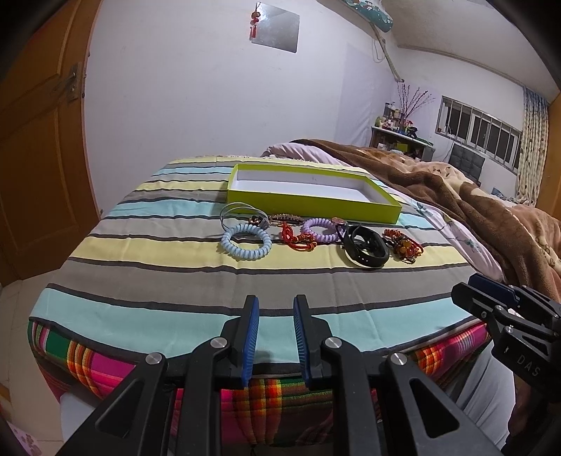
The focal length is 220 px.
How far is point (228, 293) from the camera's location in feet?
0.59

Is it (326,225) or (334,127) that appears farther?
(334,127)

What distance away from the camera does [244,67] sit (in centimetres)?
107.0

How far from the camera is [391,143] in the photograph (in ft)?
7.28

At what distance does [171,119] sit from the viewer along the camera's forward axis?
3.411 feet

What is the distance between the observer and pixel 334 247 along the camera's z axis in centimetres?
25.3

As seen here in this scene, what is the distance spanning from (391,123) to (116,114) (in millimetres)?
2802

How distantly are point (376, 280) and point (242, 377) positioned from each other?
0.612ft

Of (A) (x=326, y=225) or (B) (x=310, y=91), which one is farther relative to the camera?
(B) (x=310, y=91)

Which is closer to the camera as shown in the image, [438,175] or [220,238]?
[220,238]

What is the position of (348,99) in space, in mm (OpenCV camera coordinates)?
(710, -1468, 1728)

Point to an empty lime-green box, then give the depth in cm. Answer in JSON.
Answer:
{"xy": [312, 202], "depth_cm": 29.8}

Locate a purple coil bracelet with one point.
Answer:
[320,230]

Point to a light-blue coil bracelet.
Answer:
[246, 241]

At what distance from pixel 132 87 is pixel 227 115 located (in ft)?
2.24

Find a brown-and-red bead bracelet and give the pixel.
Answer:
(403, 245)

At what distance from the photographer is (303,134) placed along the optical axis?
168.0cm

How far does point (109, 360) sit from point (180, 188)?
32.5 cm

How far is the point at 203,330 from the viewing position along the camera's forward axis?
0.14 metres

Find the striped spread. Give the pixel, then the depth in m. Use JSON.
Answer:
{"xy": [175, 280], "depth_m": 0.182}

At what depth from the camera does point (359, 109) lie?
1.89m

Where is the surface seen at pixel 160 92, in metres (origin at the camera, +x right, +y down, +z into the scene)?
(-0.695, -0.903, 0.893)

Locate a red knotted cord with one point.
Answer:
(298, 240)
